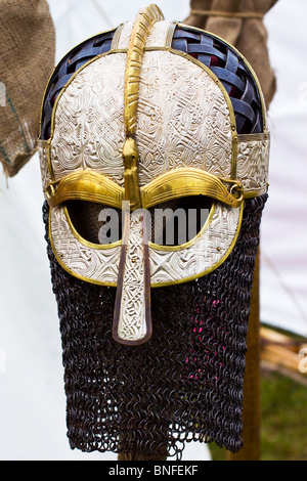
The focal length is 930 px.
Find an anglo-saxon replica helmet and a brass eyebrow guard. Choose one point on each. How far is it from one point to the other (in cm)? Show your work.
Anglo-saxon replica helmet: pixel (121, 245), depth ~ 89.2 cm
Brass eyebrow guard: pixel (147, 192), depth ~ 88.7 cm
Gap in the image plane ~ 5.6 cm
Depth gap = 89.2 - 88.7 = 0.5 cm
Distance = sqrt(gap in the image plane**2 + depth gap**2) = sqrt(5.6**2 + 0.5**2) = 5.6 cm
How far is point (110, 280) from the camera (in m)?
0.895
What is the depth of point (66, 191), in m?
0.912
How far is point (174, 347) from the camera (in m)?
0.935
